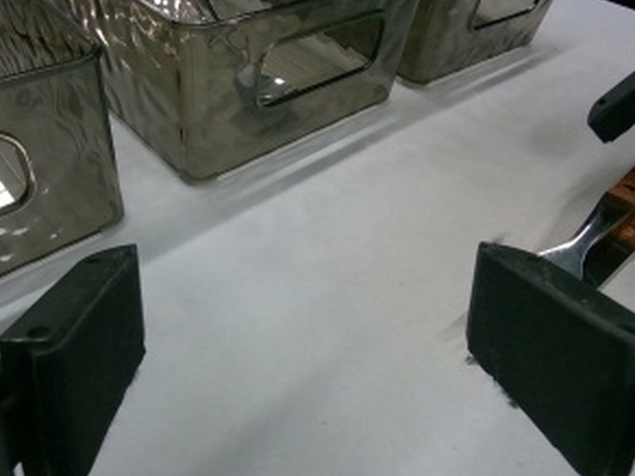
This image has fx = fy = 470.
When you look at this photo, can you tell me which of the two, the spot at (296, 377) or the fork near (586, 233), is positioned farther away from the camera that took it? The fork near (586, 233).
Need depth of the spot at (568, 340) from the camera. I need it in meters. Roughly 0.077m.
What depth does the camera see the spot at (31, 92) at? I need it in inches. Roughly 5.3in.
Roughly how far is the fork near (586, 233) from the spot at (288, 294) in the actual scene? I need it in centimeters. Roughly 14.8cm.
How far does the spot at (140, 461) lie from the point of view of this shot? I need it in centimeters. Roughly 13.4cm.
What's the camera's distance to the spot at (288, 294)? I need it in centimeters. Roughly 18.5cm.
